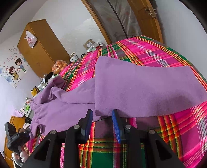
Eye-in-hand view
The distance from the camera to point (49,64) exceeds that to the purple garment near (129,88) by 113.6 cm.
A straight line from the purple garment near (129,88) to point (103,122) would be 7.8 cm long.
The estimated depth of point (49,114) from the camera is 22.2 cm.
Point (103,122) appears at a camera distance of 13.9 cm.
The depth at point (105,138) is 11.5 cm.
Depth-wise, of point (134,127) and point (126,104), the nearer is point (134,127).
